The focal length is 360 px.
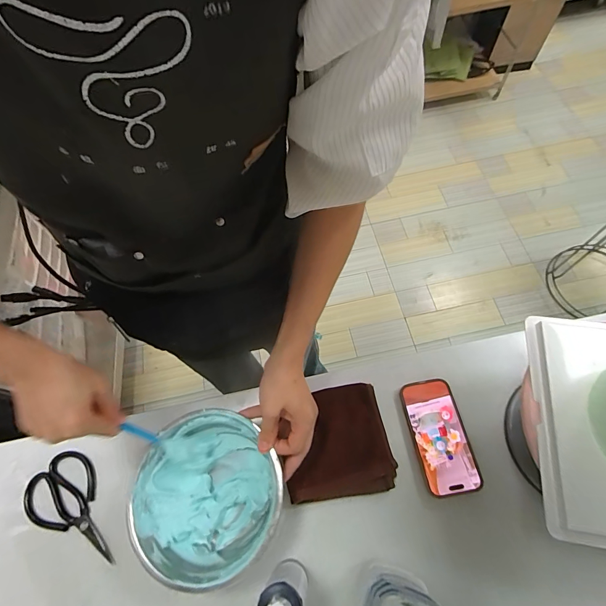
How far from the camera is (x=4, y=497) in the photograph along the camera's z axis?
1.661ft

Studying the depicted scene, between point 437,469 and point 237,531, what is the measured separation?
10.85 inches

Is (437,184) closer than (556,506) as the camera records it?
No

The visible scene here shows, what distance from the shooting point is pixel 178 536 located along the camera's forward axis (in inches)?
17.65

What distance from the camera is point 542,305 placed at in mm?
1357

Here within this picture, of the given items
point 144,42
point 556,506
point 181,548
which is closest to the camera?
point 144,42

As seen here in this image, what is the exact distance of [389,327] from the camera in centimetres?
140.8

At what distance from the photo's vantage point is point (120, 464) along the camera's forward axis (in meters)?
0.516

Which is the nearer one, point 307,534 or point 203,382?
point 307,534

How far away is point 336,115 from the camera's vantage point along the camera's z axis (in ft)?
0.964

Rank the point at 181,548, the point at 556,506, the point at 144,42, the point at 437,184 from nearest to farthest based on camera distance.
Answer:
the point at 144,42 < the point at 556,506 < the point at 181,548 < the point at 437,184

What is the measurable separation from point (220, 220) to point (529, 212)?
5.229 ft

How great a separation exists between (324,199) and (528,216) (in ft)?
4.986

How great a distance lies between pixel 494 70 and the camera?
1.763m

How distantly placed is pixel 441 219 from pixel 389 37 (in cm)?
145.7

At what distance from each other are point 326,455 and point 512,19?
7.017 ft

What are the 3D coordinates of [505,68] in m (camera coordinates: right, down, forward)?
(0.979, -1.131, 1.742)

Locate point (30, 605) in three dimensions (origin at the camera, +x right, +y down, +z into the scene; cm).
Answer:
(-33.2, 36.9, 44.0)

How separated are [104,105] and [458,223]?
158.3 centimetres

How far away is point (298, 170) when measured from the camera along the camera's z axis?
1.246 feet

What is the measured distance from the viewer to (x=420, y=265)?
4.909 ft

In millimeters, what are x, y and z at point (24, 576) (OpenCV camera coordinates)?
(-353, 347, 458)
